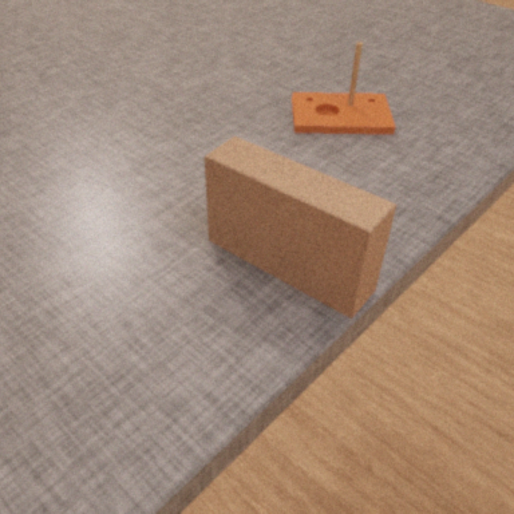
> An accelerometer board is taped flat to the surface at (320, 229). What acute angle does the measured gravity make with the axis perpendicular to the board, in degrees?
Approximately 90°
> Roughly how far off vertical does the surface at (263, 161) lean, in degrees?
Approximately 90°
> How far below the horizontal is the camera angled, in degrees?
Approximately 44°
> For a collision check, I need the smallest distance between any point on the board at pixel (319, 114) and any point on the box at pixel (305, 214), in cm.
Approximately 14 cm
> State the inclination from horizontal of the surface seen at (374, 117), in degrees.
Approximately 0°
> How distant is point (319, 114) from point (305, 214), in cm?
Approximately 24 cm
